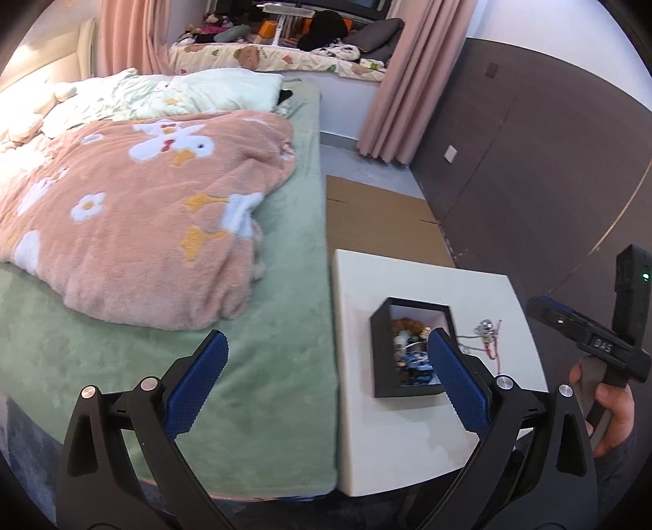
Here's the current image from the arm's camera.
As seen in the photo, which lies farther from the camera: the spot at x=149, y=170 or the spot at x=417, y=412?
That would be the spot at x=149, y=170.
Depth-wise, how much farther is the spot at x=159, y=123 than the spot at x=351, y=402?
by 10.3 inches
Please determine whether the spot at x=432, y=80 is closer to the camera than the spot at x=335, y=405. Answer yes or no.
No.
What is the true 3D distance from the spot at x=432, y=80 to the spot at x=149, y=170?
Around 66.4 inches, point to point.
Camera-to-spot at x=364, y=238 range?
The camera is 45.5 inches from the spot at x=364, y=238.
